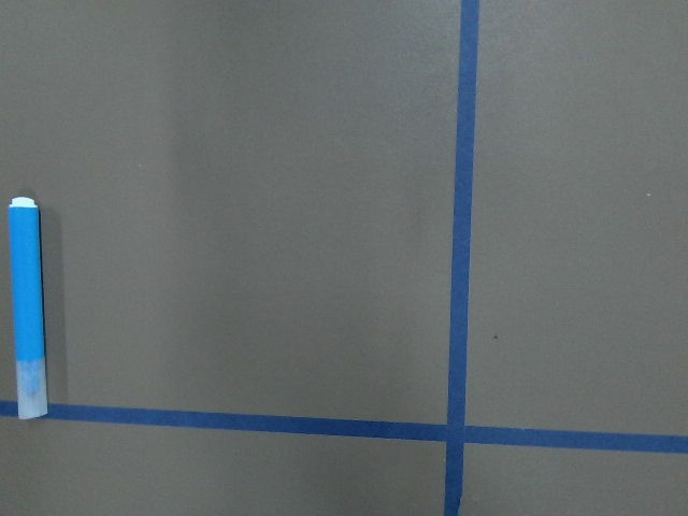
Input: In this image, is the point at (166, 119) over 21cm away from the camera? (Y/N)
Output: Y
Input: What is the depth value of the blue pen seen at (27, 306), in centimeters? Round it. Number only.
Output: 30
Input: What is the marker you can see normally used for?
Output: It is normally used for drawing, colouring or writing.
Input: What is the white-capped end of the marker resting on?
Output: It is resting on a blue line on the grey surface.
Input: Kindly provide the distance between the point at (679, 24) and the blue pen seen at (27, 306). Measure in centimeters. Round it. Number only.
Output: 41
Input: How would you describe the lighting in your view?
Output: Rather dim, with soft shadows.
